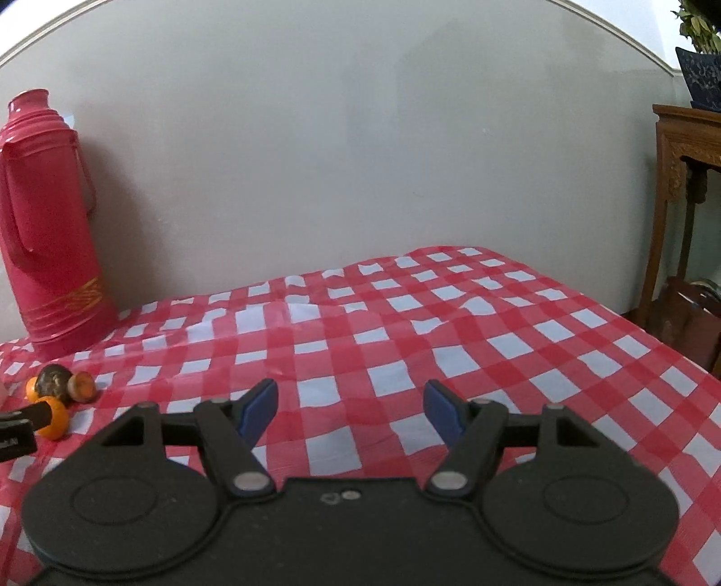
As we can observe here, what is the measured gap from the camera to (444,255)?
19.46 inches

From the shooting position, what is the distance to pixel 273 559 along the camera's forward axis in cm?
3.8

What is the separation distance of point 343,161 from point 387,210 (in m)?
0.101

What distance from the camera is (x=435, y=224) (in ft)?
1.721

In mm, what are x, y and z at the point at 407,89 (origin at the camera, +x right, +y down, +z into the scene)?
(85, -329, 431)

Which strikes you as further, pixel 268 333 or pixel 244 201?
pixel 244 201

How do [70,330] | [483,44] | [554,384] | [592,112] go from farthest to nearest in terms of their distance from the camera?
[592,112] → [483,44] → [70,330] → [554,384]

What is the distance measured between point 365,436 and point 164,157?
447 millimetres

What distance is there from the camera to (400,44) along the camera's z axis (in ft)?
1.308

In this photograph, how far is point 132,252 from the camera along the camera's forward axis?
1.409 ft

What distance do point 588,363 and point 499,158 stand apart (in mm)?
418

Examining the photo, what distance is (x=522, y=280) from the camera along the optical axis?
38.4 cm

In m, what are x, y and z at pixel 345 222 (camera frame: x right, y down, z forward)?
(-0.009, -0.125, 0.491)

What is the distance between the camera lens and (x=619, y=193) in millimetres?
594

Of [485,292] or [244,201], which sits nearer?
[485,292]

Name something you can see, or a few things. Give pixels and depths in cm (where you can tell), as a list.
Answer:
- wooden stand (681, 180)
- thermos (45, 226)
- red-and-white tablecloth (451, 316): 31.9 cm

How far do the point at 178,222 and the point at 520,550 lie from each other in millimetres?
510

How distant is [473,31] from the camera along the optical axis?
15.86 inches
